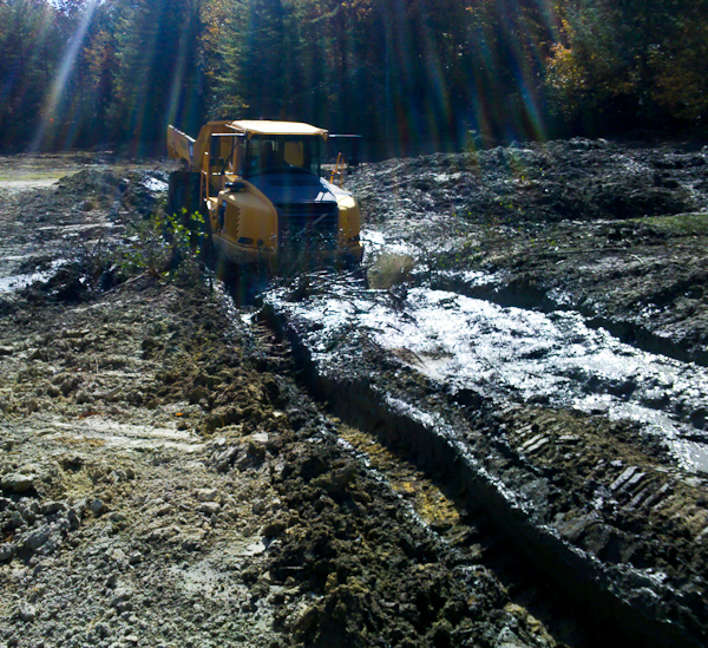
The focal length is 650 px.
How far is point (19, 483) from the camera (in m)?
4.238
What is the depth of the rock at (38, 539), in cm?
385.0
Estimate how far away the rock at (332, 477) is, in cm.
439.8
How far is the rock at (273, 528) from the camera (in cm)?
406.2
